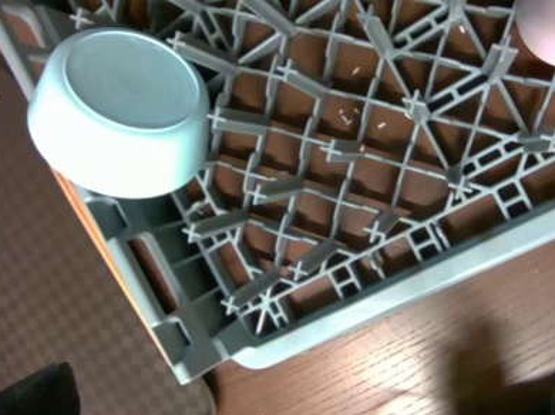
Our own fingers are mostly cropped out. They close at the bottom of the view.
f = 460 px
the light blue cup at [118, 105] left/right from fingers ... left 12.1 cm
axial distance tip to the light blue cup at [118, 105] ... 20.9 cm
